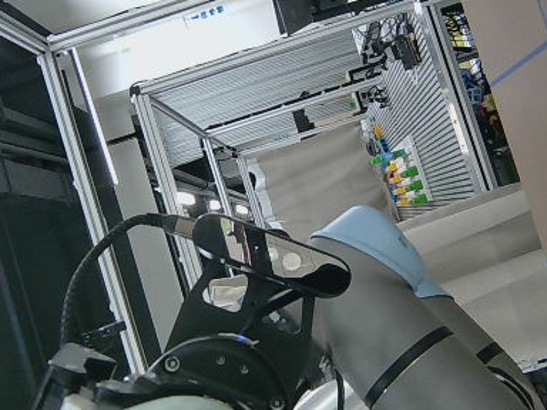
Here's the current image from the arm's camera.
The camera's distance to the point at 267,390 comes out to 13.3 inches.
The camera is separated from the point at 181,335 by 14.5 inches.
The point at 522,296 and the point at 386,350 differ in depth, and the closer of them is the point at 386,350.
The z-distance from the camera to the point at 416,7 is 83.1 inches.
In this image, the depth of the point at 412,256 is roughly 20.0 inches.
The point at 462,259 appears at a camera distance of 79.8 inches.
